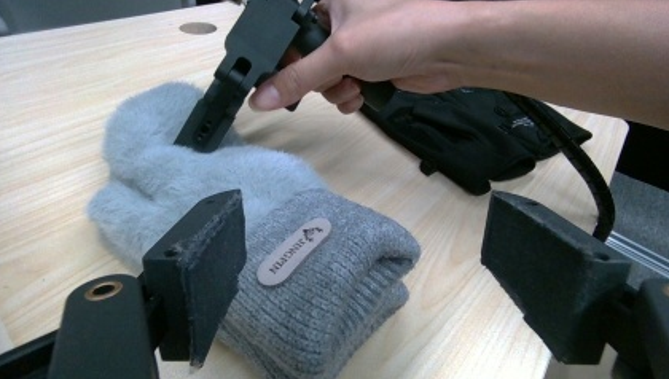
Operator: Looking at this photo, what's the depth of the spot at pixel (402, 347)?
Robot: 18.3 cm
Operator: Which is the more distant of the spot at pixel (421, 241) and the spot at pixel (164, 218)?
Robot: The spot at pixel (421, 241)
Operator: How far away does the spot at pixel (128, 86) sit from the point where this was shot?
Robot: 34.7 cm
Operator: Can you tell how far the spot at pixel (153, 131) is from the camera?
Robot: 21.9 cm
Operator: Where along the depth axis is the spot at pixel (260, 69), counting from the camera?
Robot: 19.8 cm
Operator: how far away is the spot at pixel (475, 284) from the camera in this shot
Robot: 21.7 cm
